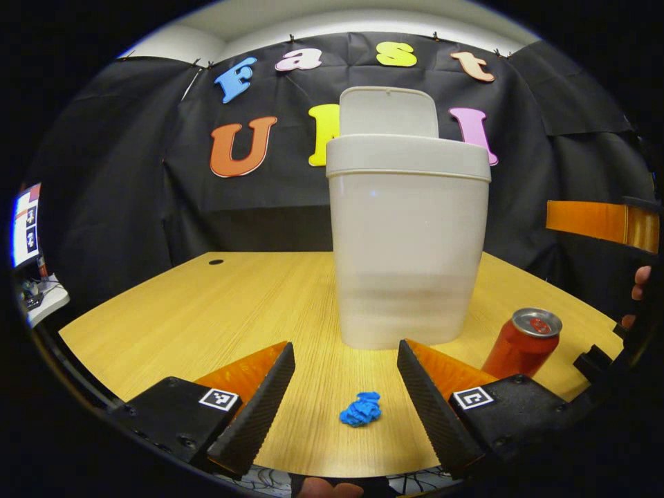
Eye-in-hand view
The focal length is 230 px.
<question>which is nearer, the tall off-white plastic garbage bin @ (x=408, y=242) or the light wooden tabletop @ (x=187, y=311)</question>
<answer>tall off-white plastic garbage bin</answer>
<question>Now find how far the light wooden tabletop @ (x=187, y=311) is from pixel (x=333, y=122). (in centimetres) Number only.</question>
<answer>77.8</answer>
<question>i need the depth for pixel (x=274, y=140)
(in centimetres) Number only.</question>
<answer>71.3</answer>
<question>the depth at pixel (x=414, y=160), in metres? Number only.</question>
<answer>0.189</answer>
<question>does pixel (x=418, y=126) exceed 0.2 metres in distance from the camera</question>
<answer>Yep.</answer>
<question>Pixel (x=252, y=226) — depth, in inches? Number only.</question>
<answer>30.9</answer>
